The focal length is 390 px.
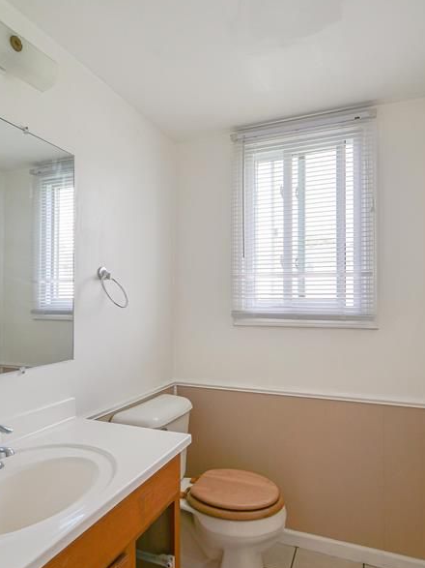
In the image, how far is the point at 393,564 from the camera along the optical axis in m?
1.94

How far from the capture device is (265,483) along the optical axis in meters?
1.86

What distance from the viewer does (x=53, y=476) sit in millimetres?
1171

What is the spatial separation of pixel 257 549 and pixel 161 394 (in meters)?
0.92

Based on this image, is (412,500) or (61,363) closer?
(61,363)

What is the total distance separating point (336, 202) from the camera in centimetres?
215

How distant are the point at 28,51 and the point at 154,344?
1.48 metres

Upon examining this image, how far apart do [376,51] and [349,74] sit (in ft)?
0.58

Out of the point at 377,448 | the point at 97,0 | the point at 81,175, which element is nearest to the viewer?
the point at 97,0

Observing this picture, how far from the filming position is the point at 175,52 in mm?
1649

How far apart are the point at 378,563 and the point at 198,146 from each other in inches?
98.2

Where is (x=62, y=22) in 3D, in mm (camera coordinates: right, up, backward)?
(-552, 953, -1452)

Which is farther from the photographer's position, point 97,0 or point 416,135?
point 416,135

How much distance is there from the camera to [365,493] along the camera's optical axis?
2021 mm

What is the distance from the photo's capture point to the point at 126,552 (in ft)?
3.45

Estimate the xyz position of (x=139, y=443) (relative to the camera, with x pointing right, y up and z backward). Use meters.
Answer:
(-0.25, -0.54, -1.30)

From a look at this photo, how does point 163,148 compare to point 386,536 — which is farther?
point 163,148

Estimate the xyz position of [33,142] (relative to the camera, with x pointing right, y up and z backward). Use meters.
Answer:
(-0.66, 0.52, -1.44)

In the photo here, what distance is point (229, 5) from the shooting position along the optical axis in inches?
55.0

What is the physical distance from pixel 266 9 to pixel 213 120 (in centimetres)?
87

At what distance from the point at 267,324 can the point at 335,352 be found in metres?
0.39

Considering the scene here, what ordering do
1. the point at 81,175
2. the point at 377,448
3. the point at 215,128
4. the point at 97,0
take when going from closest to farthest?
the point at 97,0 < the point at 81,175 < the point at 377,448 < the point at 215,128

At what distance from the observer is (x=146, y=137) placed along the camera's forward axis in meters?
2.21
